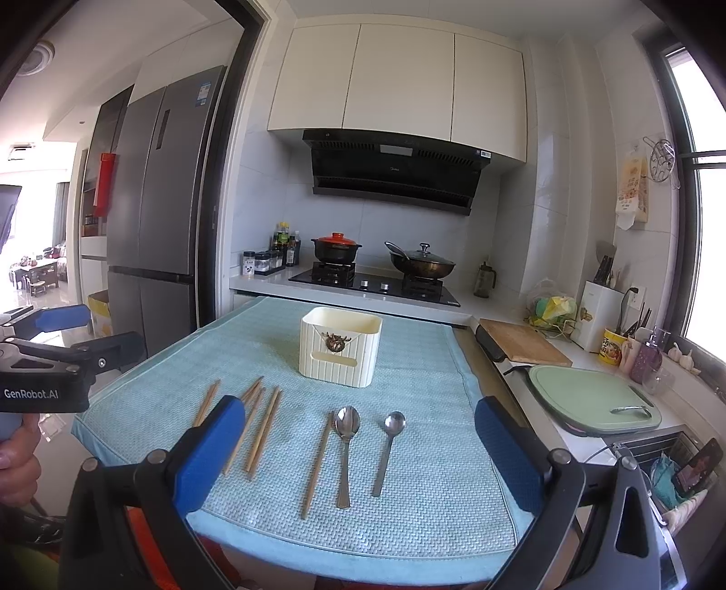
Q: Give the pixel coordinates of any spoons. If something is missing from the image, reply none.
A: (x=347, y=449)
Q: Point to any chopsticks, then give the depth in cm. If something is missing from the image, reply none.
A: (x=262, y=433), 39 cm
Q: The surface at (x=170, y=264) is how far from the surface at (x=291, y=241) (cm)? Roughly is fine.
A: 69 cm
Q: If you stretched a string from the box near (x=339, y=346) straight to the surface at (x=380, y=304), how long would it be (cm)? Roughly is fine. If something is missing from the image, reply none.
A: 54 cm
Q: Is the surface at (x=291, y=418) farther from the camera than the surface at (x=496, y=120), or is it the other way around?
A: the surface at (x=496, y=120)
